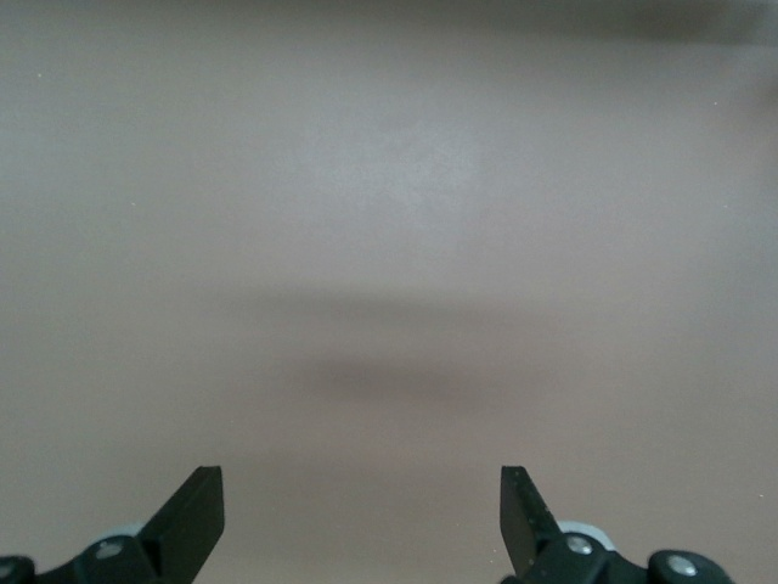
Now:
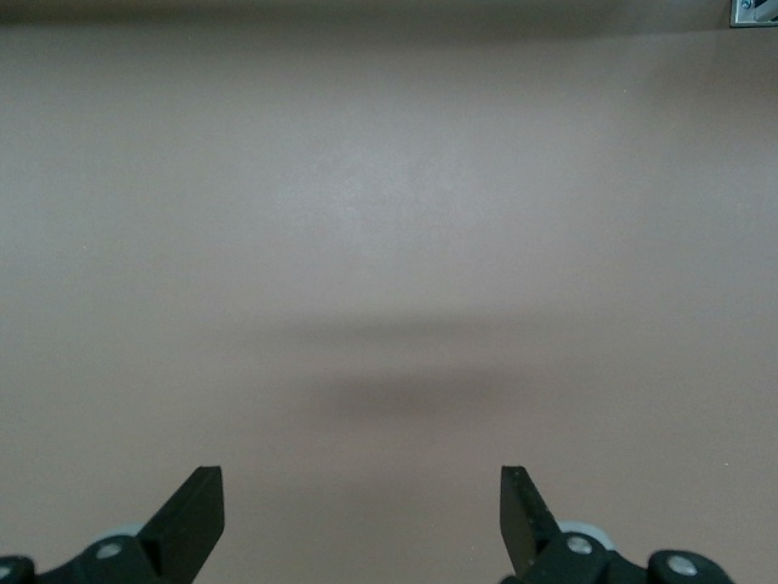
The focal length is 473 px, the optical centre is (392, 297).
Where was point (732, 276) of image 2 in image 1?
out of view
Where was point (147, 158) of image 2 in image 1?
[208, 117]
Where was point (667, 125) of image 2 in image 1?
[755, 144]
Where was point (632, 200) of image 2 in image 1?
[706, 218]
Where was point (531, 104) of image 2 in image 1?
[617, 105]
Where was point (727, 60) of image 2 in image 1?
out of view
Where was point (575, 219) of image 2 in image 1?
[645, 231]
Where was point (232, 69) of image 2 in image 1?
[309, 32]
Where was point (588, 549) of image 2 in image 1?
on the gripper
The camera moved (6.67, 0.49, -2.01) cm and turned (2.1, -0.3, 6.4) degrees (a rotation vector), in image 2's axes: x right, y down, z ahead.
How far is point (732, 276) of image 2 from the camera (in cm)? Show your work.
In image 1: out of view, so can't triangulate
Depth ≈ 56.8 cm
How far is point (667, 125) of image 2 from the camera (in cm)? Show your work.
In image 1: (755, 144)
Lens distortion: small
Without the rotation = (755, 144) rotated by (-2.1, 0.3, -6.4) degrees = (736, 123)
Parallax in x = 736 - 667 = 69 px
Pixels from centre = 736 - 392 = 344 px
Depth = (focal length · move right - pixels from centre · move ahead) / parallax = (473 · 6.67 - 344 · (-2.01)) / 69 = (3154.91 - (-691.44)) / 69 = 3846.35 / 69 = 55.7 cm
